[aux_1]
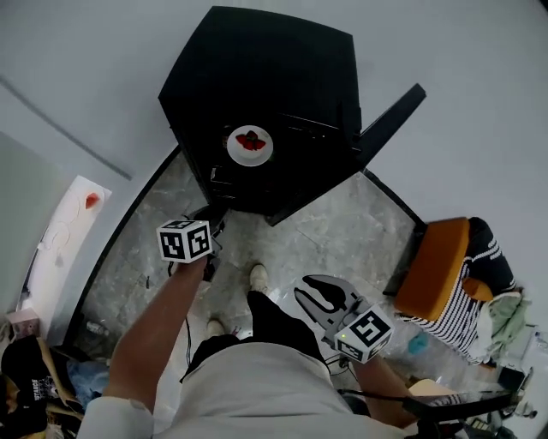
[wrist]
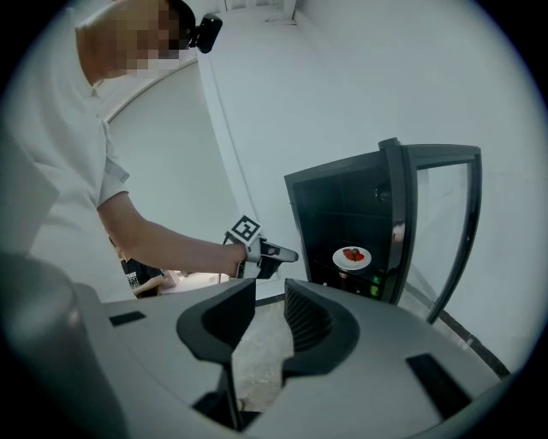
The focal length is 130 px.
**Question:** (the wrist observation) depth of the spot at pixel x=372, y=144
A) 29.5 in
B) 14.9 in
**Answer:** A)

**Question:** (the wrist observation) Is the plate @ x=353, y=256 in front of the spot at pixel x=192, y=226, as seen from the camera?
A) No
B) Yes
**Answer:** B)

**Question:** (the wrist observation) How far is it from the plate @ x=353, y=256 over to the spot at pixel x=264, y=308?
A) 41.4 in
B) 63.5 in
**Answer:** A)

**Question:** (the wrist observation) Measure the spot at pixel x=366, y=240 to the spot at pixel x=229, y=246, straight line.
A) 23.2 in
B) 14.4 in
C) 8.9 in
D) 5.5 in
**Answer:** A)

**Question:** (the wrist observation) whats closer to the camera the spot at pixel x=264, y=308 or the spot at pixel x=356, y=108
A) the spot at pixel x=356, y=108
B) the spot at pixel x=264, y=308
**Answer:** A)

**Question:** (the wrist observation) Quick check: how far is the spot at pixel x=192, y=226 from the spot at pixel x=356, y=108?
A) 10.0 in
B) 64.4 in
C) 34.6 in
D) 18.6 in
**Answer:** B)

